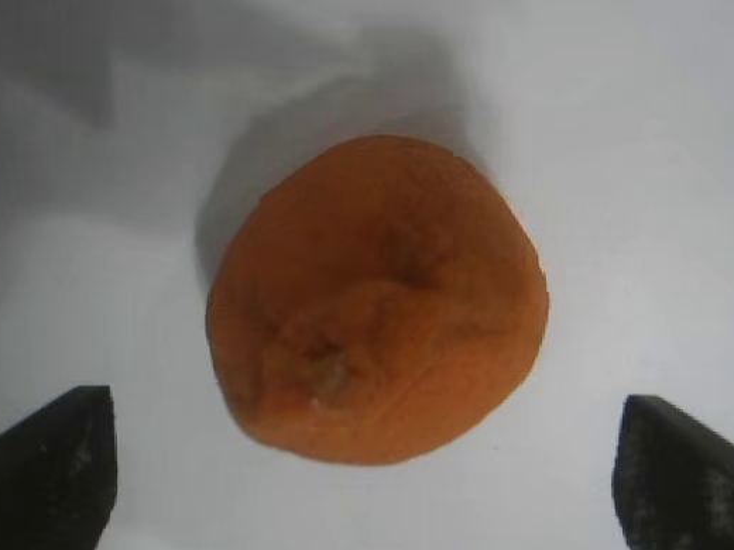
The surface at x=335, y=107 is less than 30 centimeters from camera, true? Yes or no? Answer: yes
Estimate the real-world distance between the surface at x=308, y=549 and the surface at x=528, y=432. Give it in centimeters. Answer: It's about 8 centimeters.
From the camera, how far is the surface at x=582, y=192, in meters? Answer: About 0.21 meters.
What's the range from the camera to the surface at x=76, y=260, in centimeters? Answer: The camera is 22 centimeters from the surface at x=76, y=260.
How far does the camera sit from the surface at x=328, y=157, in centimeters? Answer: 20 centimeters or so.
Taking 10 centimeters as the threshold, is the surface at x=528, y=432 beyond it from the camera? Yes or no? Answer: yes
